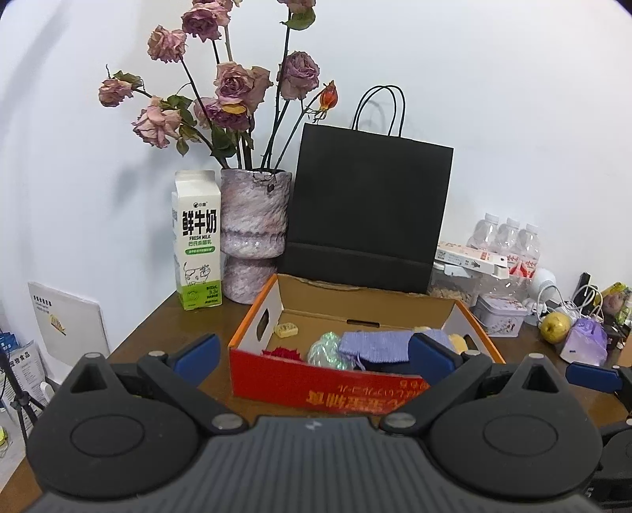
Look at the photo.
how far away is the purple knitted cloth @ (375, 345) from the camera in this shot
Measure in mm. Roughly 348 mm.
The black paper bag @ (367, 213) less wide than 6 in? No.
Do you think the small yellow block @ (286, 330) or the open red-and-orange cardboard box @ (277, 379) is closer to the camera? The open red-and-orange cardboard box.
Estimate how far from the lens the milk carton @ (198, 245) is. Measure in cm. Roughly 44.8 cm.
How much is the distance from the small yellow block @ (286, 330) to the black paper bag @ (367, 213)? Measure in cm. Roughly 22.4 cm.
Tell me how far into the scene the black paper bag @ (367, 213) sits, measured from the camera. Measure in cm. Roughly 46.6 cm.
